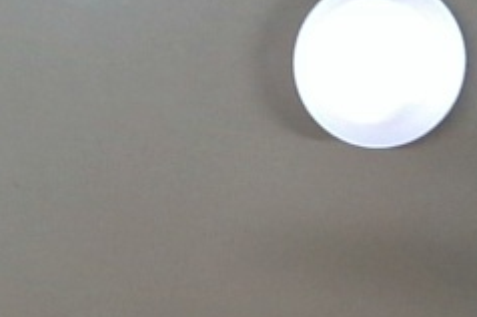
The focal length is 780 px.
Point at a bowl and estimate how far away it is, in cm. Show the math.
Location: (379, 63)
Endpoints: (293, 63), (465, 63)
Size in the image = 465 - 293 = 172 px
Real size ~ 12.4 cm
Distance = focal length * real size / size in the image = 780 * 12.4 / 172 = 56.2 cm
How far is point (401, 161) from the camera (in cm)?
60.2
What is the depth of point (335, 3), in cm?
56.3
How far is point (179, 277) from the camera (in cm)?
62.7
